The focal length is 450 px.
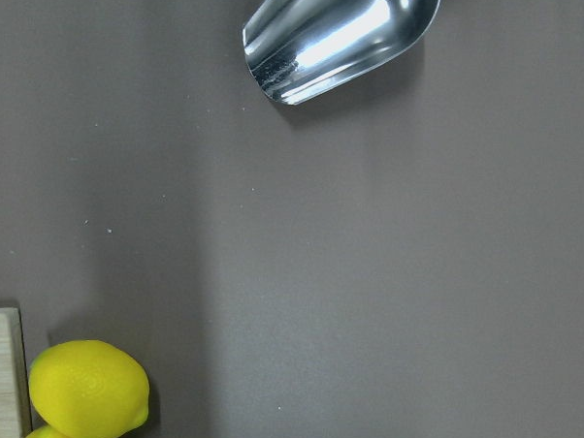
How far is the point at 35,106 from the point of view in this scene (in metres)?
0.35

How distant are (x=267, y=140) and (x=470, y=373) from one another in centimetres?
25.1

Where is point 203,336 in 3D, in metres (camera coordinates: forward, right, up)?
(0.364, -0.072, -0.096)

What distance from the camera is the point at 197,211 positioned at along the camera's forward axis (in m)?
0.36

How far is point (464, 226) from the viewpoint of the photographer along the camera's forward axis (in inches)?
14.10

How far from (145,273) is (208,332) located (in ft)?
0.23

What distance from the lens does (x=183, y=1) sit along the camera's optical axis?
0.34 m

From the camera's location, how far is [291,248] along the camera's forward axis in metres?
0.36

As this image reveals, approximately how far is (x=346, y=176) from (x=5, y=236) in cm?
27.6

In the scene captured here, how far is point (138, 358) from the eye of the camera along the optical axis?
14.37 inches

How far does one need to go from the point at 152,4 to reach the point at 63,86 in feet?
0.31

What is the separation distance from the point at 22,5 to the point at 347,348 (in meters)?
0.37

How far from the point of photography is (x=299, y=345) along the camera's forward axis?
1.197 ft

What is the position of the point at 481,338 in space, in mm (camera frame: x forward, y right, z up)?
(366, 155, -98)

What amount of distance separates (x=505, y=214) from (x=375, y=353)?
0.15 m

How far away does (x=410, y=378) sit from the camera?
1.207ft

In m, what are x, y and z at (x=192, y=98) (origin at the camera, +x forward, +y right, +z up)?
(0.349, -0.077, 0.094)

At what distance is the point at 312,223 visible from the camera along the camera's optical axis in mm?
357
